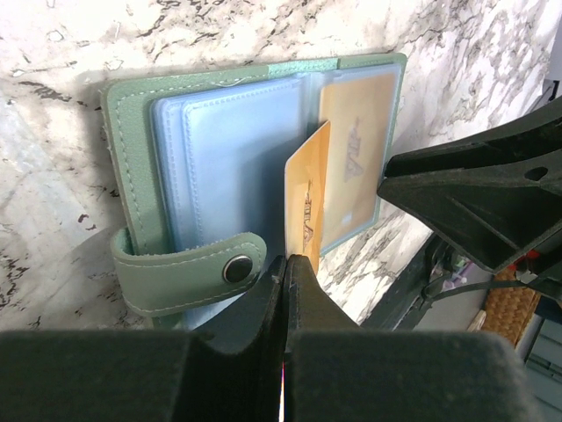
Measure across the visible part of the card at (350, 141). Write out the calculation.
True size ~ 8.5 cm
Edges: (334, 241), (360, 79)
Size in the image = sqrt((360 - 334)**2 + (241 - 79)**2) = 164 px
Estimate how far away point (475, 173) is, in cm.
19.1
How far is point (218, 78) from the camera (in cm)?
11.8
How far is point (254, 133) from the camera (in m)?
0.134
